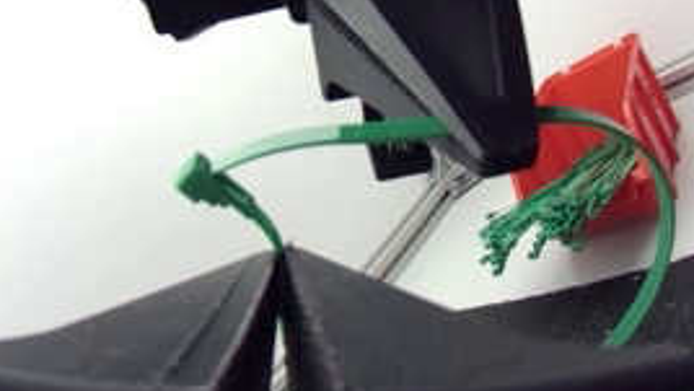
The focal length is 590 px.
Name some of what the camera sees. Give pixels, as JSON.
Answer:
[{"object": "tie", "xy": [669, 242]}]

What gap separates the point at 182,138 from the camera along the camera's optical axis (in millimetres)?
717

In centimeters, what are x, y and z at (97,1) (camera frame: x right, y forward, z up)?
(-32.2, 67.8, 24.6)

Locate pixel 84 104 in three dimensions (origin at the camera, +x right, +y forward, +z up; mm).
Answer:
(-310, 639, 102)

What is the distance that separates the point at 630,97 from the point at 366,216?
464 millimetres

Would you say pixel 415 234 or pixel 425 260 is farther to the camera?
pixel 415 234

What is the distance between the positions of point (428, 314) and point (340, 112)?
849 mm

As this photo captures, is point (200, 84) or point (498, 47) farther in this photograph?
point (200, 84)

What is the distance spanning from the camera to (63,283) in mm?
576

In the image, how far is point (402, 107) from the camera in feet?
0.388

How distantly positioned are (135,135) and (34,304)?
24.0cm

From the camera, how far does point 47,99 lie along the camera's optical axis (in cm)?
60.9

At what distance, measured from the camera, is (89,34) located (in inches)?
26.05

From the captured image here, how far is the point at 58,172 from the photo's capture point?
1.966 ft

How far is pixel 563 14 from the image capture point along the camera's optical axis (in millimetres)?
758

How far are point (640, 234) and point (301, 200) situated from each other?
45.6cm

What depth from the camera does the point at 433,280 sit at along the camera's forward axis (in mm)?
743

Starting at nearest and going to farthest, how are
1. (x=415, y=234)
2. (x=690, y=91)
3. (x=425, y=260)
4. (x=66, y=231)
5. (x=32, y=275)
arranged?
(x=32, y=275) → (x=66, y=231) → (x=690, y=91) → (x=425, y=260) → (x=415, y=234)
